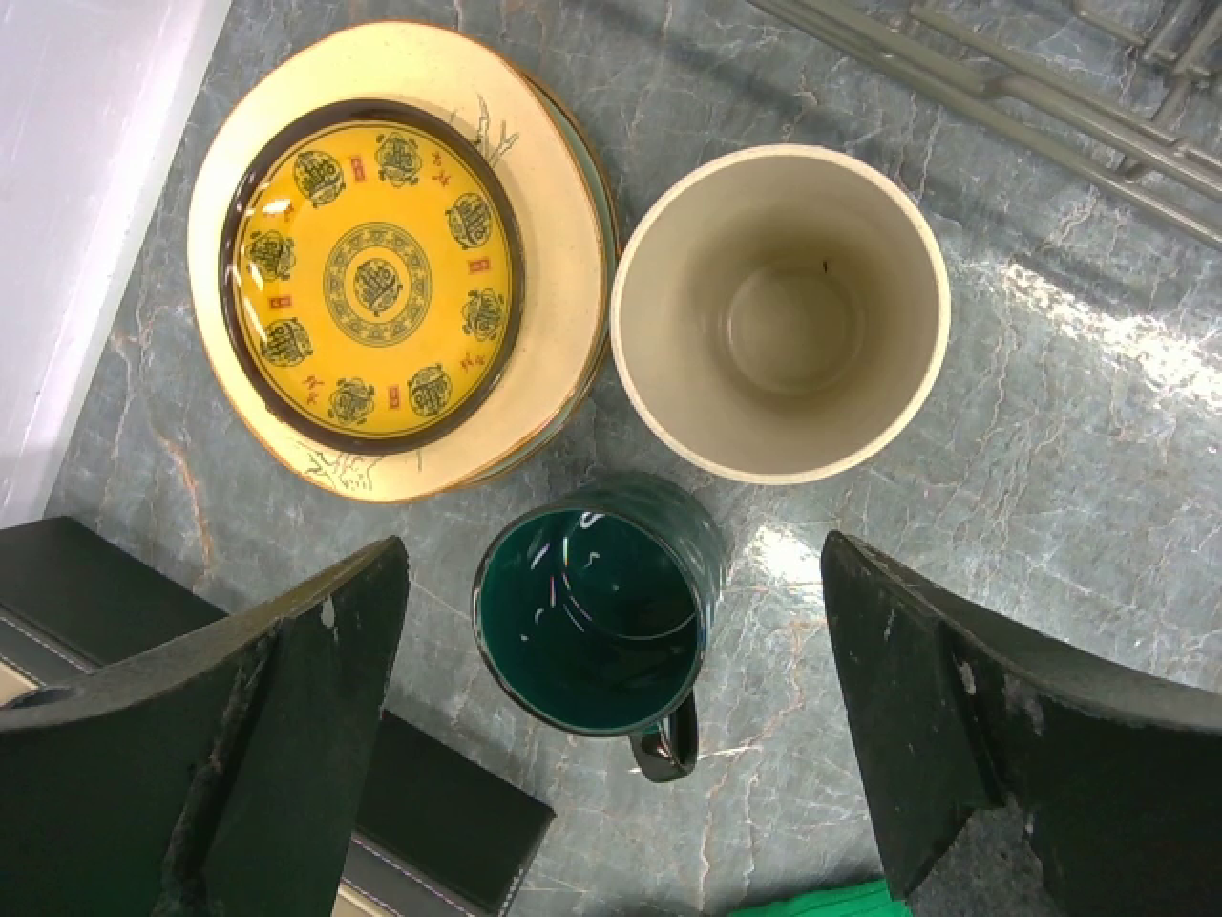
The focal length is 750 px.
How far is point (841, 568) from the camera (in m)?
0.137
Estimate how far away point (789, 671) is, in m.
0.340
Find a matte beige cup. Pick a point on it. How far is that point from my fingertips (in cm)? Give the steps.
Where the fingertips would meet: pixel (613, 555), depth ≈ 14.9 cm
Matte beige cup: pixel (783, 295), depth ≈ 31.4 cm
Forward = object depth − fingertip depth = 31.4 − 14.9 = 16.5 cm
Right of the fingertips ≈ 6.9 cm
Down from the fingertips ≈ -8.8 cm
Straight-line distance = √(forward² + right² + down²) = √(16.5² + 6.9² + (-8.8)²) = 19.9 cm
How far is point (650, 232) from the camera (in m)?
0.203
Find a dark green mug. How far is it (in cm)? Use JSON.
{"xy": [596, 593], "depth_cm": 35.3}
